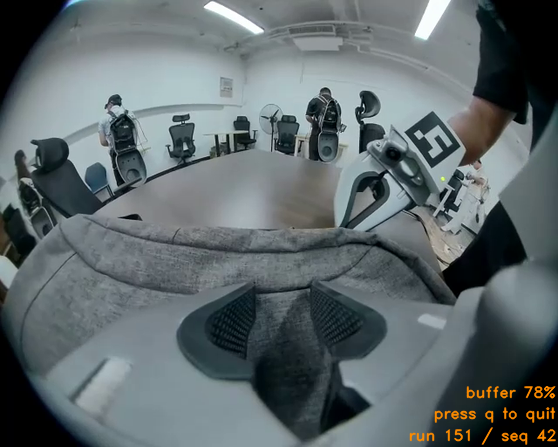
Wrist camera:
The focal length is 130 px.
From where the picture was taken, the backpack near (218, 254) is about 0.11 m away.
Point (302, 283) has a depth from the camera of 0.11 m.
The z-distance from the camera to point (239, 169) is 0.42 m.
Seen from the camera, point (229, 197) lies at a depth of 0.28 m.
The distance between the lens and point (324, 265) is 0.12 m.
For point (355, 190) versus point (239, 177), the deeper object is point (239, 177).
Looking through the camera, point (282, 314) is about 0.09 m away.
